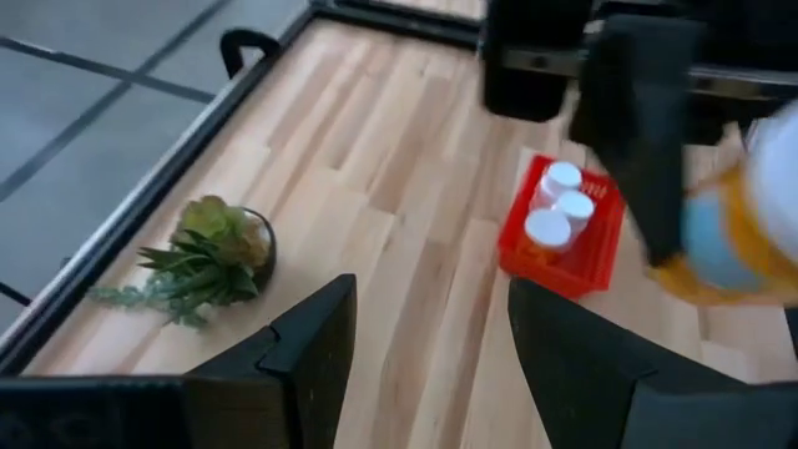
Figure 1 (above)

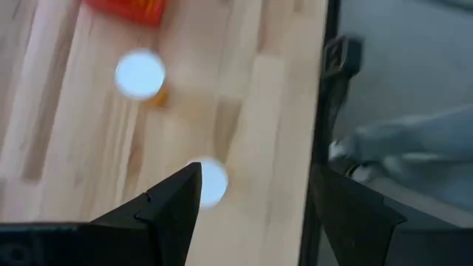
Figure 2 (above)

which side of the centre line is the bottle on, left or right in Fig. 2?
Left
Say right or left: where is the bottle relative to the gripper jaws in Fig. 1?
Right
